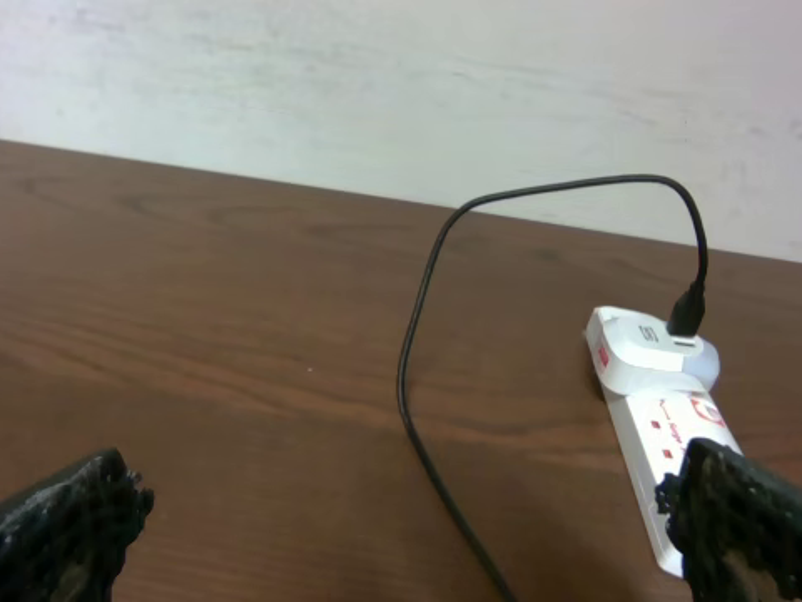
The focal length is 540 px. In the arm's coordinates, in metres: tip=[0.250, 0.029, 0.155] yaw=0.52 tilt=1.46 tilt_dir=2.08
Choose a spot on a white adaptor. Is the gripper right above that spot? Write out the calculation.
White adaptor: at (655, 367)
Going straight down, the gripper lands: below the image
Offset right in the image ≈ 0.172 m
Offset up in the image ≈ 0.204 m
Image right, in the arm's axes = (cos(yaw), sin(yaw)) = (cos(0.52), sin(0.52)) = (0.868, 0.497)
Image up, in the arm's axes = (-sin(yaw), cos(yaw)) = (-0.497, 0.868)
Move = offset right * image right + offset up * image up = 0.172 * (0.868, 0.497) + 0.204 * (-0.497, 0.868) = (0.048, 0.263) m
Goal = tip + move = (0.250, 0.029) + (0.048, 0.263) = (0.298, 0.292) m
Distance to move = sqrt(0.048^2 + 0.263^2) = 0.267 m
Lined up (within 0.02 m)? 0.267 >= 0.02, so no
